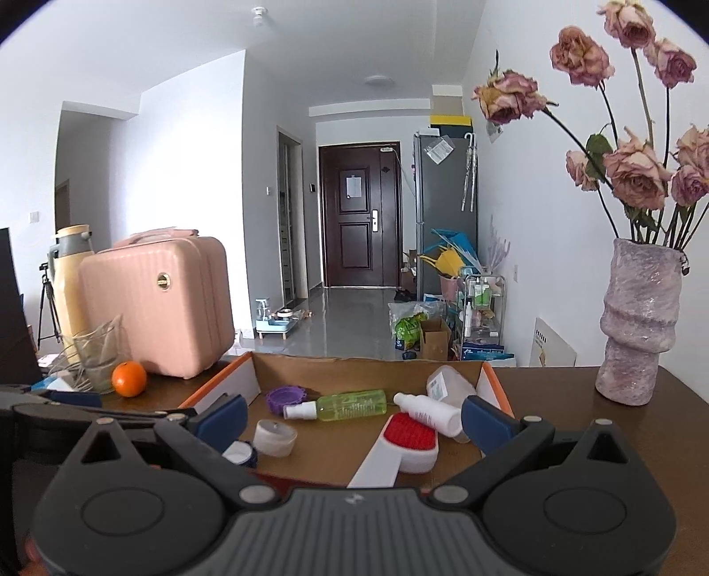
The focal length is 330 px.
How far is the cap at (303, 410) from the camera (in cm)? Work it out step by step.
True size ≈ 4.3 cm
Opposite edges: (283, 410), (317, 410)
Size in the image = 317 - 283 = 34 px
Distance = focal length * true size / size in the image = 330 * 4.3 / 34 = 41.7 cm
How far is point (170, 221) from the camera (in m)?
2.702
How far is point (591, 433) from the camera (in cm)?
6.9
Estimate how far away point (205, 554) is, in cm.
3.7
